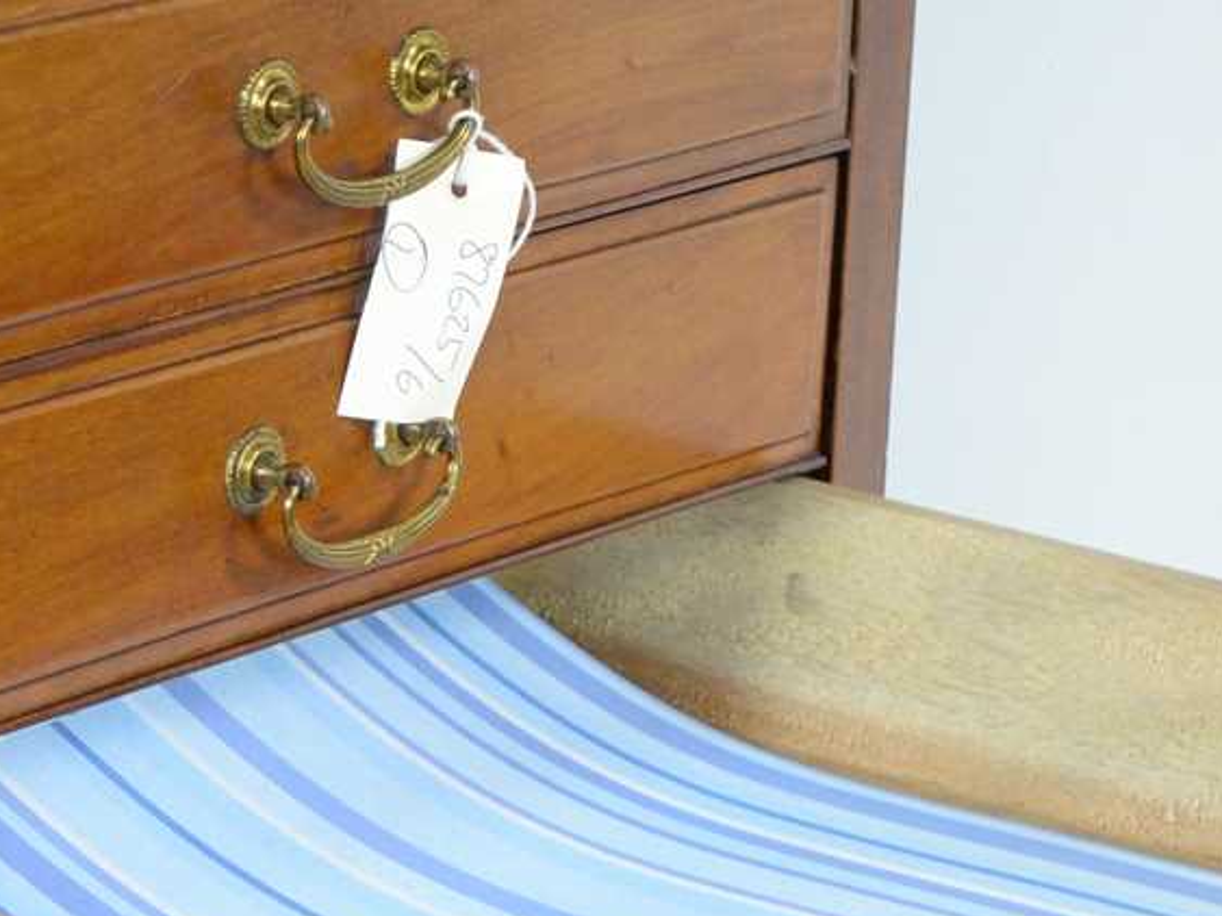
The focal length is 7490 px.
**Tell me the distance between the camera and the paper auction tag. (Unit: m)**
~1.80m

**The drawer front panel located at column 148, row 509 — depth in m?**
~1.75m

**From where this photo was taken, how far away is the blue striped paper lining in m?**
~1.85m

